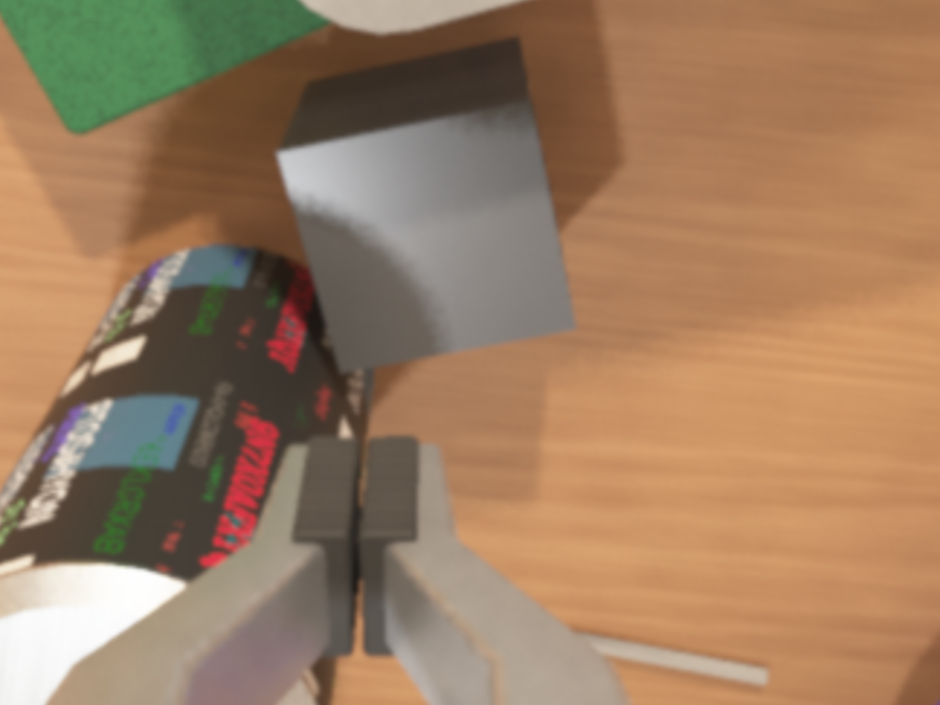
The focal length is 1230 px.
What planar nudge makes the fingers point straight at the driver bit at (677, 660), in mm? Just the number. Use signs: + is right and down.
(+73, +134)
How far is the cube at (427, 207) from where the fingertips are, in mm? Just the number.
78
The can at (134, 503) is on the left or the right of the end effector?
left
